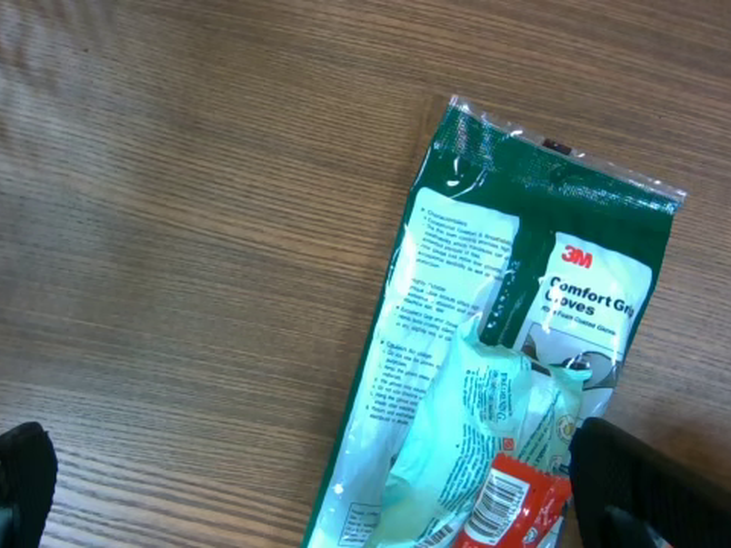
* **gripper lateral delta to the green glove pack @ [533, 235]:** 11 cm right
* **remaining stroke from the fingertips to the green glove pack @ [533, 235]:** 15 cm
